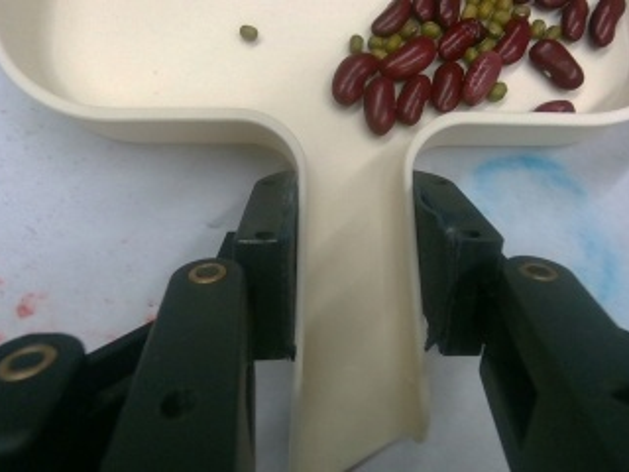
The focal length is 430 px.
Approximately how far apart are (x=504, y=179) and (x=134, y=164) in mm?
101

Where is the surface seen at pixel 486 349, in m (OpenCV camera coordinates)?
(0.028, 0.018, 0.068)

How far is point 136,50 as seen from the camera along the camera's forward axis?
11.2 centimetres

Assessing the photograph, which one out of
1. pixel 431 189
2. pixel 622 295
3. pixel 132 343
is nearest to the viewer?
pixel 132 343

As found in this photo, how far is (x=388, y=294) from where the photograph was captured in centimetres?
9.9

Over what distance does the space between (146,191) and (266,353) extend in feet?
0.218

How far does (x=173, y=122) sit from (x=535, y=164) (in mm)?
94

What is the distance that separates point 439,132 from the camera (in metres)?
0.093

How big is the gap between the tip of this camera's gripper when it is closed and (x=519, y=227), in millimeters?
47

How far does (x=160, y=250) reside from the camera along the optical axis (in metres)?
0.113

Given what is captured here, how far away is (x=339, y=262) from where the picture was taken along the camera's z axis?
100mm

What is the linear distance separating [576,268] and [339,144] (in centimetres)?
7.1

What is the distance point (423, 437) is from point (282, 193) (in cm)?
6.1

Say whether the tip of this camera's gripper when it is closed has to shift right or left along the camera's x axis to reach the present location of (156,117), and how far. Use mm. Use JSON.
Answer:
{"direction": "left", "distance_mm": 41}

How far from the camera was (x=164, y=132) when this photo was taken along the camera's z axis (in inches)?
3.82

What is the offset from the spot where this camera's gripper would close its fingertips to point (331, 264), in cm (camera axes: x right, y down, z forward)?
(-0.4, 1.1, -0.8)

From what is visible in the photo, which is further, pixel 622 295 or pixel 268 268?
pixel 622 295

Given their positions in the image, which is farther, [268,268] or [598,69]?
[598,69]

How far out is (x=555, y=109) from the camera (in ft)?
0.340

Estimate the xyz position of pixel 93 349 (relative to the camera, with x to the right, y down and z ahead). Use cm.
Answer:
(-5.5, 2.8, 10.8)

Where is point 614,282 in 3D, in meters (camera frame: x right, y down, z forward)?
(0.079, 0.012, 0.109)

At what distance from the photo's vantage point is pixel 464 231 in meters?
0.067

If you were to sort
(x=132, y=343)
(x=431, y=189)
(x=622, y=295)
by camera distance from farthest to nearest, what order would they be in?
(x=622, y=295)
(x=431, y=189)
(x=132, y=343)

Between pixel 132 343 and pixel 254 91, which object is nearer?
pixel 132 343

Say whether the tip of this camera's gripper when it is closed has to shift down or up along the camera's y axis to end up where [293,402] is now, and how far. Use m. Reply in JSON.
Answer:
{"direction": "down", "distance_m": 0.040}

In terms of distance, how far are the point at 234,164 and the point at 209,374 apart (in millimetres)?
77

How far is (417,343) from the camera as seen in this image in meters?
0.092
